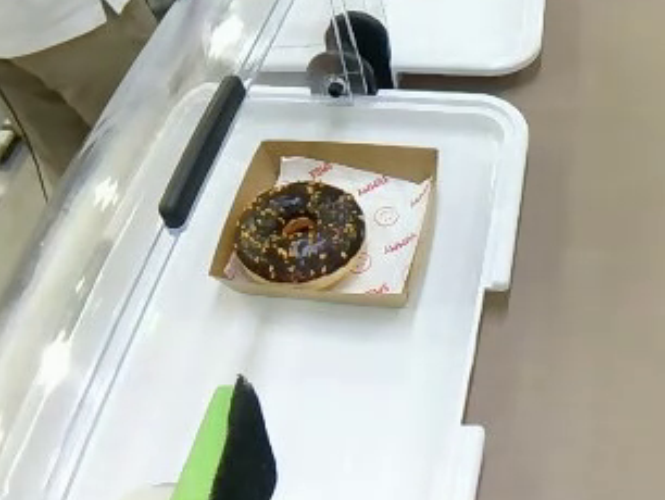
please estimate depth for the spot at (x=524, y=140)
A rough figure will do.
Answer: 57 centimetres
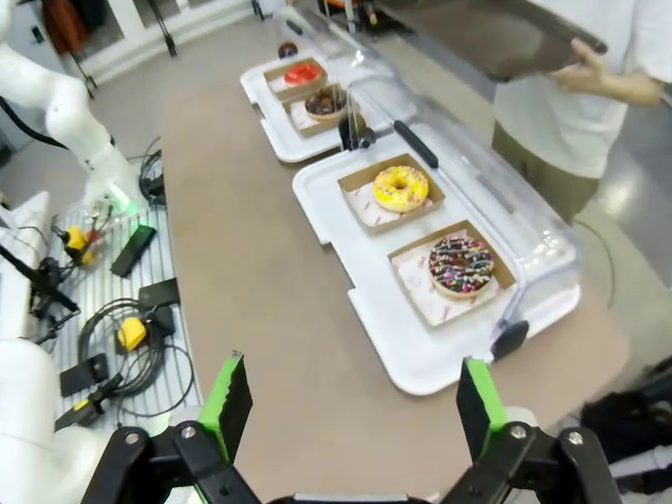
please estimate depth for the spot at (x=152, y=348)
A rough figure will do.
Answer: 72 centimetres
